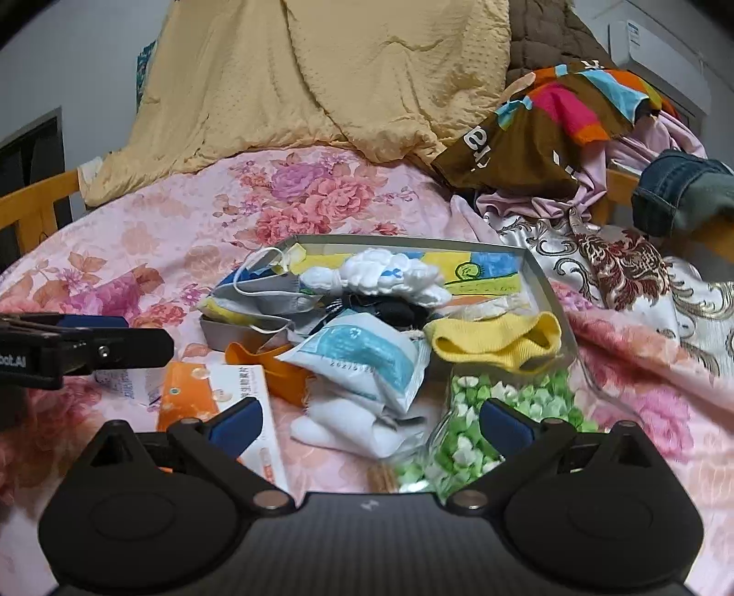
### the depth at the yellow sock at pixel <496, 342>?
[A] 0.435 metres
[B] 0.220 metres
B

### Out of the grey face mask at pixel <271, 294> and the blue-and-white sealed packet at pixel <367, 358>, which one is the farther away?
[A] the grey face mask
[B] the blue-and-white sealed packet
A

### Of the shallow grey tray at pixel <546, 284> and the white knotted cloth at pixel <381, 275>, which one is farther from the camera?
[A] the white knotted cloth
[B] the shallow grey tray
B

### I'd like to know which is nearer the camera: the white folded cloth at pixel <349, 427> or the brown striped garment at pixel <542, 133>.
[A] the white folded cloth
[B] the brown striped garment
A

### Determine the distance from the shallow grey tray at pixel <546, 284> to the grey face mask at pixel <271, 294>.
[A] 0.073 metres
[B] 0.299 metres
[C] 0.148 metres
B

